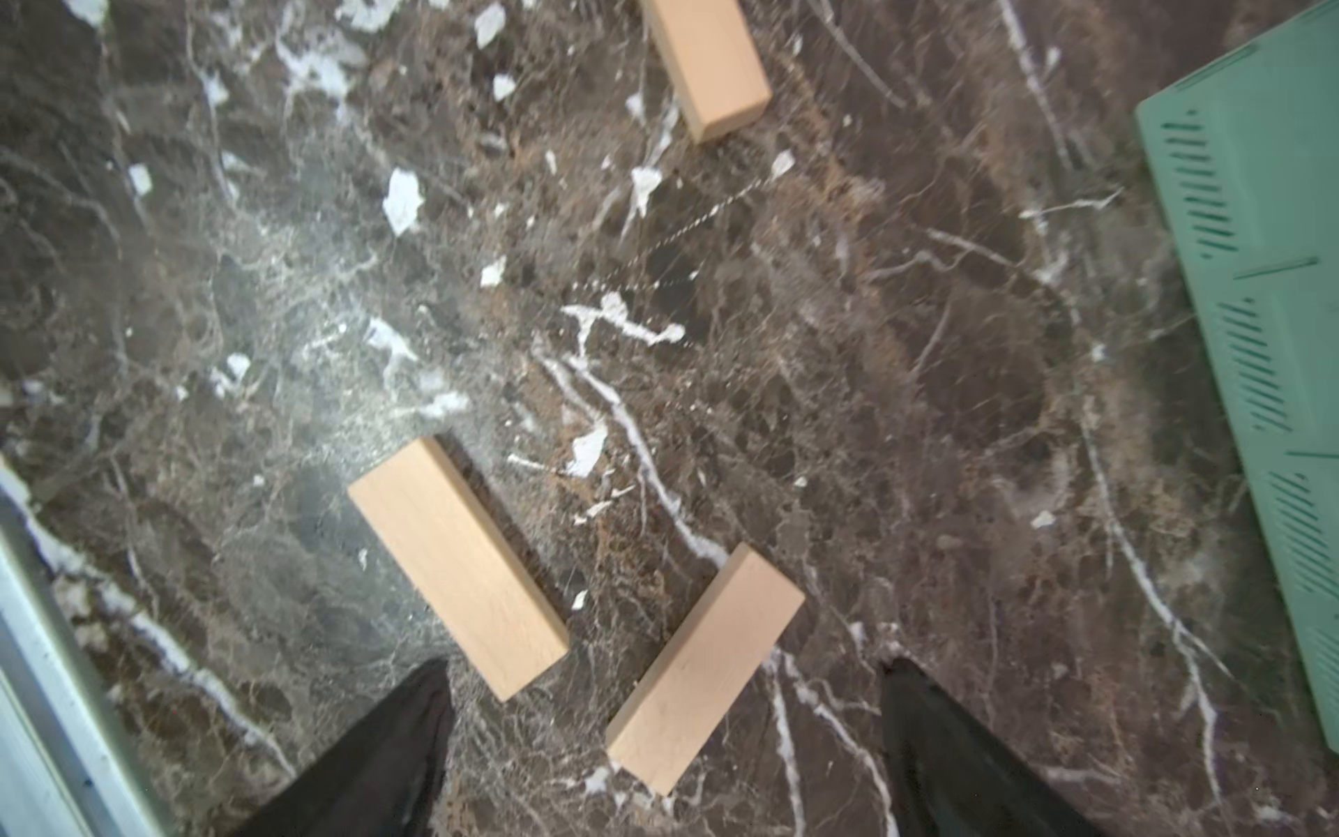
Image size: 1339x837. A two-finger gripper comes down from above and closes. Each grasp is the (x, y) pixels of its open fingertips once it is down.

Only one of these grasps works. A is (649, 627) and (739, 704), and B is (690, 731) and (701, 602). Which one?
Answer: A

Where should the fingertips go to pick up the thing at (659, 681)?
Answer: [[651, 619], [750, 695]]

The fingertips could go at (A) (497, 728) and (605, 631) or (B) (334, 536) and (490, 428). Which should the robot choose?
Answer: B

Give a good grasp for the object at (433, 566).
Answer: [[409, 608], [529, 520]]

